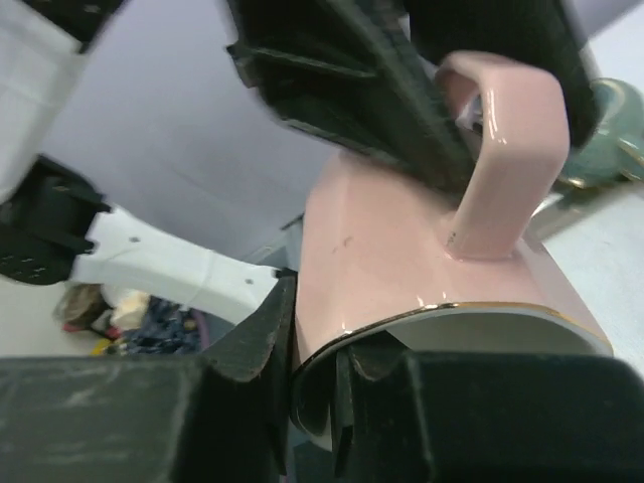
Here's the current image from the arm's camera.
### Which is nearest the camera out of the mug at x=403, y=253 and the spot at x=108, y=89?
The mug at x=403, y=253 is nearer.

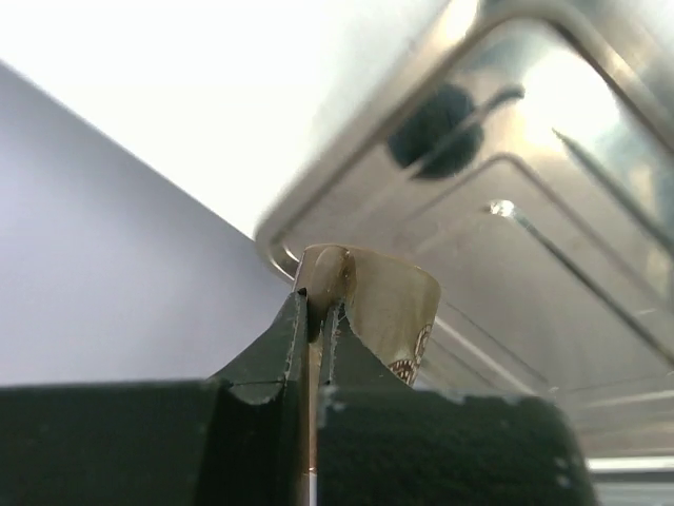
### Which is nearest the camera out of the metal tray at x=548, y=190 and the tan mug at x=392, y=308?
The tan mug is nearer.

